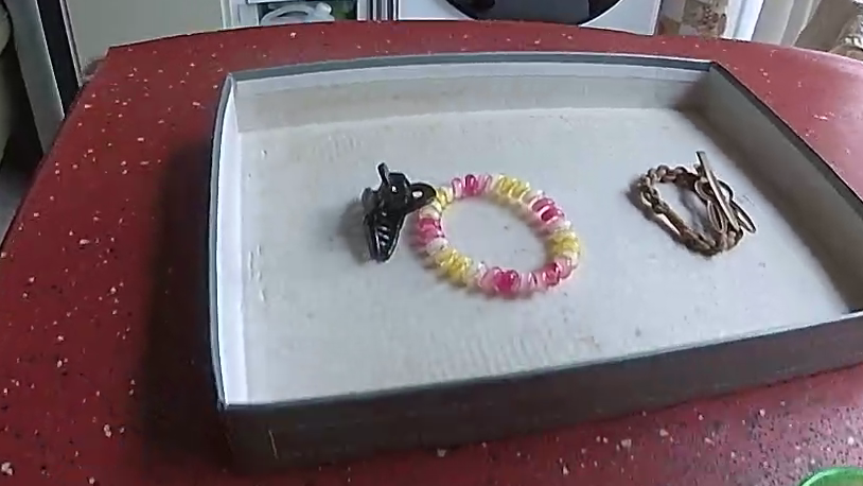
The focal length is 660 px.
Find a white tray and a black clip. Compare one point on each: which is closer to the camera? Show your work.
White tray: at (339, 353), depth ~ 22.9 cm
Black clip: at (387, 205), depth ~ 25.7 cm
Comparison: 22.9 < 25.7
Closer: white tray
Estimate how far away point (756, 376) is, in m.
0.214
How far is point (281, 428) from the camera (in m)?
0.179
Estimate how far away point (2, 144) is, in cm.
91.4
